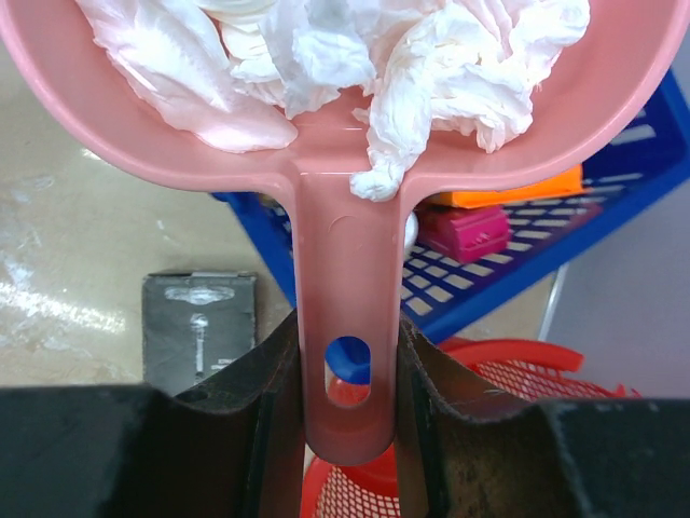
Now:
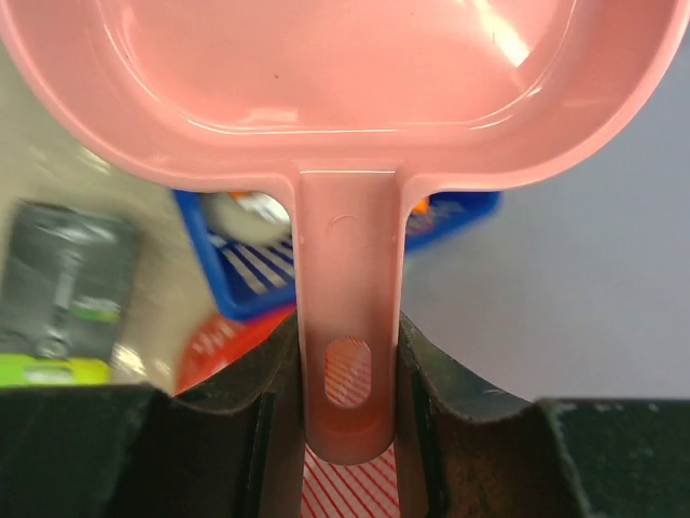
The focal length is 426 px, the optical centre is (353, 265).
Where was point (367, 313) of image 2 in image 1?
moved
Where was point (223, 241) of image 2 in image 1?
hidden
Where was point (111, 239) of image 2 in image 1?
[231, 294]
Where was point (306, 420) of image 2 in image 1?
on the gripper
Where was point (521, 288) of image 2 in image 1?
out of view
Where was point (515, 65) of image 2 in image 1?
out of view
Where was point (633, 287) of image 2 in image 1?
out of view
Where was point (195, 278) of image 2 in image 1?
hidden
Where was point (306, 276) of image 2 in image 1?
moved
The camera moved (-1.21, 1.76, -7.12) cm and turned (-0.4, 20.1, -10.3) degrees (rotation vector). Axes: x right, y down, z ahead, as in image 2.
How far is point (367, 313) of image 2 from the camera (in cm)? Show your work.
Same point in image 1: it moved, so can't triangulate
Depth ≈ 10.8 cm
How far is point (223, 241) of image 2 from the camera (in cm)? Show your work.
Same point in image 1: hidden, so can't triangulate
Depth ≈ 36.2 cm
